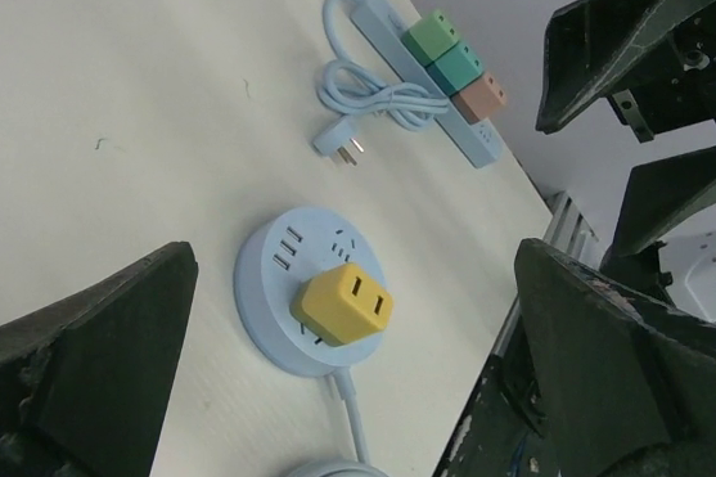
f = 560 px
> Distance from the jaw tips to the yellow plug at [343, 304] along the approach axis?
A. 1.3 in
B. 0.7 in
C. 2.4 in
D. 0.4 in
C
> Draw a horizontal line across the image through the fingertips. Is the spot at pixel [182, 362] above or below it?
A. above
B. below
B
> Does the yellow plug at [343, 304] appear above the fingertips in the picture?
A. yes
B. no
B
